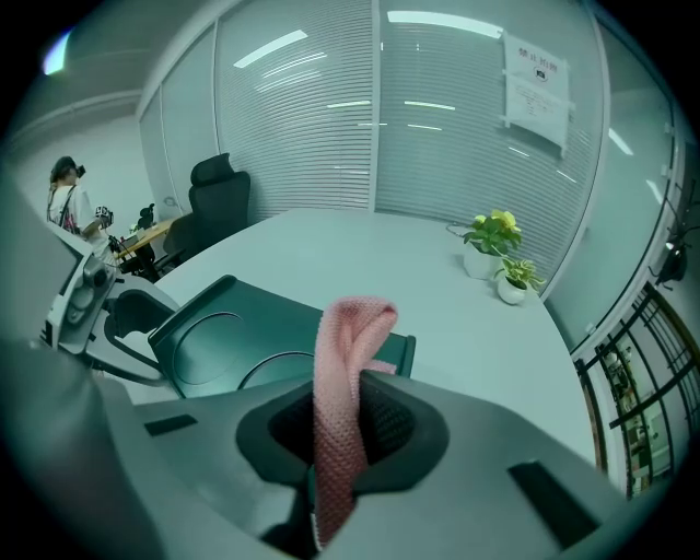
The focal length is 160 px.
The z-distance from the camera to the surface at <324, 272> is 13.1 in.
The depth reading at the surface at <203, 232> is 34.0 in.
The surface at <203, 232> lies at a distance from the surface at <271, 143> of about 28.2 in.
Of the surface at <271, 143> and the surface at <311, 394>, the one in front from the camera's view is the surface at <311, 394>.
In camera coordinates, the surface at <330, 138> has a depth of 23.8 in.
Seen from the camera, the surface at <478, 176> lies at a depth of 19.8 in.
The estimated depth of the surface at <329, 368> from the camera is 3.0 in.
